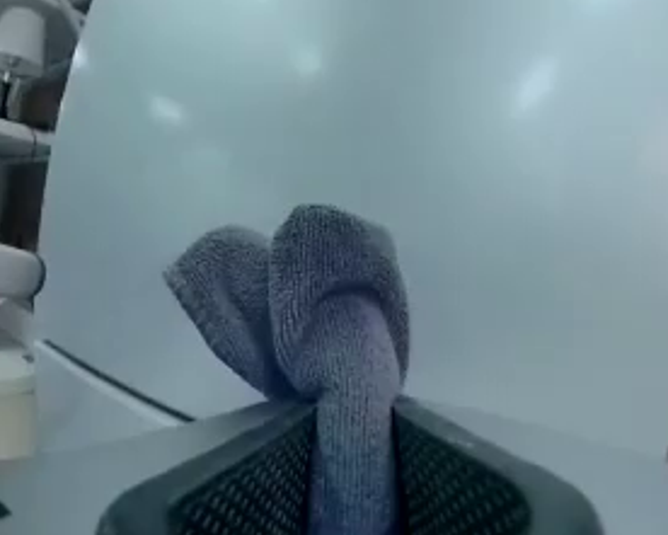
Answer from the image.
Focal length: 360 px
The pale smooth mini fridge at (x=386, y=8) sits 18.6 cm from the camera.
The range from the camera to the point at (x=480, y=313) is 17.5 cm.
Between the pale smooth mini fridge at (x=386, y=8) and the point at (x=480, y=313), the distance is 18.5 cm.
Checking the point at (x=93, y=18) against the point at (x=177, y=93), the one with less depth is the point at (x=177, y=93).
The point at (x=504, y=163) has a depth from the camera of 16.9 cm.
Looking at the point at (x=497, y=226) and the point at (x=407, y=468), the camera sits closer to the point at (x=407, y=468).
The estimated depth of the point at (x=606, y=349) from the camera is 15.6 cm.
